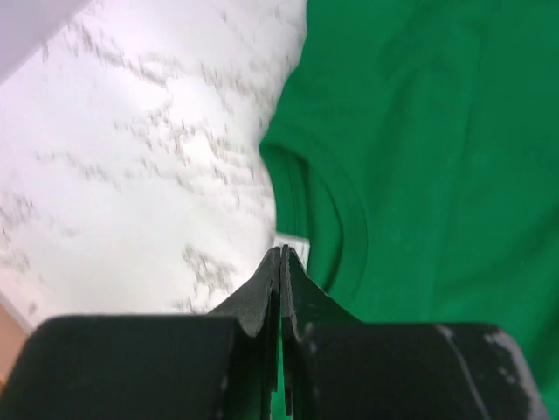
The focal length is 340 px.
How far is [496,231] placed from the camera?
0.27 m

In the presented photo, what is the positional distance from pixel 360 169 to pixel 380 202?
31 mm

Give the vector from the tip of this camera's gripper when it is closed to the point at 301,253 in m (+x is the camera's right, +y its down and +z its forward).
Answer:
(0.016, 0.015, 0.132)

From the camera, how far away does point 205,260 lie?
11.37 inches

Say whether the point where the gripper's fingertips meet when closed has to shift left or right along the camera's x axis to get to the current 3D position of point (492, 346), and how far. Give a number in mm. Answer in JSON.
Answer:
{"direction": "right", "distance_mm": 21}

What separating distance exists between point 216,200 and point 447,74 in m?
0.21

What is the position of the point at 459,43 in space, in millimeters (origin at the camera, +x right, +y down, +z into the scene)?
(136, -130, 262)

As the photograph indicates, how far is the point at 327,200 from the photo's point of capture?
0.914 ft

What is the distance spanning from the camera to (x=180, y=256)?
0.952 ft

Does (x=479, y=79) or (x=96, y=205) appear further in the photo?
(x=96, y=205)

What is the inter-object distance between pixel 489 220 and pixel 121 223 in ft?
0.99

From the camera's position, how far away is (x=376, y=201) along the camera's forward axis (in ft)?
0.90

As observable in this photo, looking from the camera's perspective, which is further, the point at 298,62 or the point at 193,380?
the point at 298,62

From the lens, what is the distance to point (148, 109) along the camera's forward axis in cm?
29.0

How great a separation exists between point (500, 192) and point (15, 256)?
16.29 inches

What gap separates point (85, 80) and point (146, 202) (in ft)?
0.39

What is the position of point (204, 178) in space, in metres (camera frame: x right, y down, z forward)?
(-0.067, -0.028, 0.288)

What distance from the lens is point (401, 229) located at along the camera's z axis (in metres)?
0.27

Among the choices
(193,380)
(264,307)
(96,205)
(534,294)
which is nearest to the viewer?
(193,380)

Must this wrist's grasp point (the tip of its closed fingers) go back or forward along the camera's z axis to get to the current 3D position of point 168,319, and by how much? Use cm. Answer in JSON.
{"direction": "back", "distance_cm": 11.5}

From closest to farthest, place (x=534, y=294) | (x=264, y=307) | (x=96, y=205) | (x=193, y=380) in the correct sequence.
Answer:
(x=193, y=380), (x=264, y=307), (x=534, y=294), (x=96, y=205)

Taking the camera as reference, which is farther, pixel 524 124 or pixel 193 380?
pixel 524 124

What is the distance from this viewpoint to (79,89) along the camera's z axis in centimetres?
29.4

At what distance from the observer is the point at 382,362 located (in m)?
0.03

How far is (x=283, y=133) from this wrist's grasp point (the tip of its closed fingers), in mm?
145

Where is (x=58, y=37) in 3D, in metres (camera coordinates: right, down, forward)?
(-0.197, -0.152, 0.294)

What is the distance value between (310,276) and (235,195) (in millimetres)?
91
